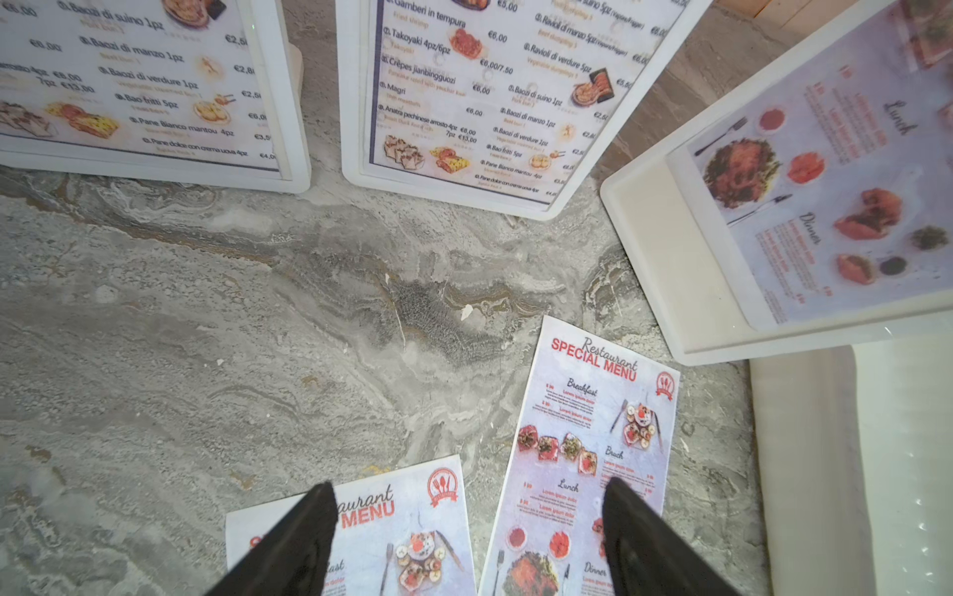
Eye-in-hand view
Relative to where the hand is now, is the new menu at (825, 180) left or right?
right
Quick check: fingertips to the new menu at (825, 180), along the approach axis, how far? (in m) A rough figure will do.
approx. 0.14 m
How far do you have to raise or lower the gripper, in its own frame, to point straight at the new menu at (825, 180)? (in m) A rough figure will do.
up by 0.06 m
